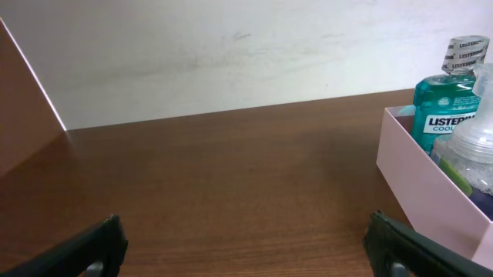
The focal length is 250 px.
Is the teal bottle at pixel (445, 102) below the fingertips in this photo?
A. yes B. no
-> B.
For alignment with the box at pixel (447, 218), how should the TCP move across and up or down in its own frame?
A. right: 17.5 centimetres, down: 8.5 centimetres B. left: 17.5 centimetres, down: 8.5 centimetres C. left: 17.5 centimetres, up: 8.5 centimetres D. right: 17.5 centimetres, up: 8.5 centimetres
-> A.
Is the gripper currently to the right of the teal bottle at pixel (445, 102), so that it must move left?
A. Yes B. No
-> B.
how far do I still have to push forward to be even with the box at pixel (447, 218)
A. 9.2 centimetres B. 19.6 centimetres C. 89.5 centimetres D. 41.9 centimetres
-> A.
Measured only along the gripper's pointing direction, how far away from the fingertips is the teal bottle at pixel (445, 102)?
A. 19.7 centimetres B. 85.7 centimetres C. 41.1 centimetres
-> A.
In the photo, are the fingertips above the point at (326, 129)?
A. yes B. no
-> B.
